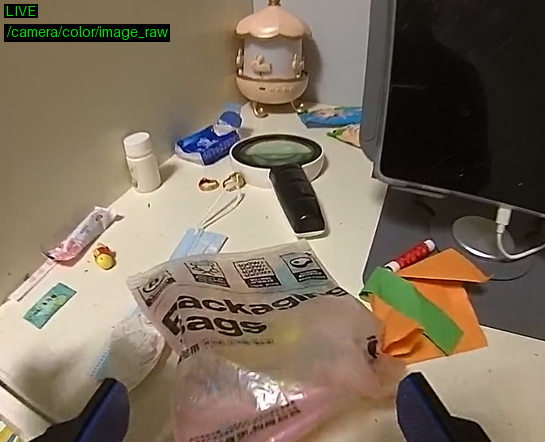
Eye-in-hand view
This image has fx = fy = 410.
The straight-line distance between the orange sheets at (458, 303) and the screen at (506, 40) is 20.6 cm.
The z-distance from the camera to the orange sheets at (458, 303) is 28.4 cm.
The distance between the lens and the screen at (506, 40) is 24.8 cm.
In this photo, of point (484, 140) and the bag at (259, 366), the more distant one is point (484, 140).
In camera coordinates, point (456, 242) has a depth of 34.5 cm.
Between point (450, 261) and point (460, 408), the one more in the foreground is point (460, 408).
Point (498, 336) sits 26.5 cm from the camera.
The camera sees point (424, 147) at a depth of 29.4 cm.
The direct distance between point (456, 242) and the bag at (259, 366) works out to 23.6 cm.
